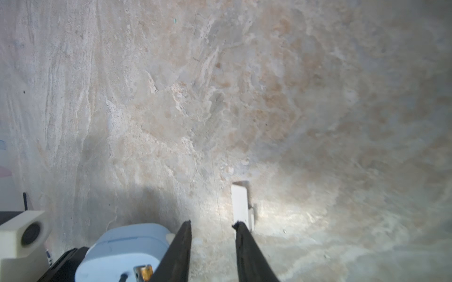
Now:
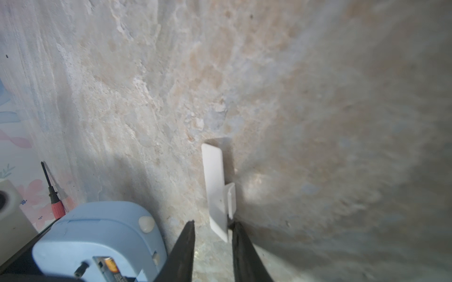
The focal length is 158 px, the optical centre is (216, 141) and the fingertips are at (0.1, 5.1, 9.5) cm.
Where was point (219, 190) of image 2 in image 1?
[245, 213]
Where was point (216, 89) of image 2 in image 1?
[244, 153]
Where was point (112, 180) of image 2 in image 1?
[133, 210]
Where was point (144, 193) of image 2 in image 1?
[170, 219]
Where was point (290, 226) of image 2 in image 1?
[285, 232]
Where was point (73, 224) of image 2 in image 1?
[113, 243]
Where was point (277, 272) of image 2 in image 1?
[278, 267]
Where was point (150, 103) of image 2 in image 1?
[193, 154]
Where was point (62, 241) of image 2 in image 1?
[109, 256]
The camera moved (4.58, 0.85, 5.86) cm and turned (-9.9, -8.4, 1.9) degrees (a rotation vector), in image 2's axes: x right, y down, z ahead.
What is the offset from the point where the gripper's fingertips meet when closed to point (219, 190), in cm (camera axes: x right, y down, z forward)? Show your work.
In image 1: (245, 213)
Lens distortion: small
Corrected for the turn = (245, 213) rotated by (9.9, 8.4, -1.9) degrees = (269, 183)
Disparity in x = 269 - 219 = 50 px
Pixels from centre = 269 - 216 = 53 px
Depth = (focal length × move right - pixels from centre × move ahead) / disparity = (158 × 4.58 - 53 × 5.86) / 50 = (723.64 - 310.58) / 50 = 413.06 / 50 = 8.3 cm
Right of the camera ≈ 0.2 cm
Down from the camera ≈ 2.4 cm
Offset = (right, down, depth) - fingertips = (0.2, 2.4, 8.3) - (0.1, 5.1, 9.5) = (0.1, -2.7, -1.2) cm
Between the fingers? no
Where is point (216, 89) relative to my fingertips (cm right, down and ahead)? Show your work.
In image 1: (244, 153)
Lens distortion: small
Corrected for the turn = (244, 153) rotated by (9.9, 8.4, -1.9) degrees = (269, 124)
Disparity in x = 269 - 216 = 53 px
Pixels from centre = 269 - 216 = 53 px
Depth = (focal length × move right - pixels from centre × move ahead) / disparity = (158 × 4.58 - 53 × 5.86) / 53 = (723.64 - 310.58) / 53 = 413.06 / 53 = 7.8 cm
Right of the camera ≈ 0.0 cm
Down from the camera ≈ -2.4 cm
Offset = (right, down, depth) - fingertips = (0.0, -2.4, 7.8) - (0.1, 5.1, 9.5) = (-0.1, -7.5, -1.7) cm
Between the fingers? no
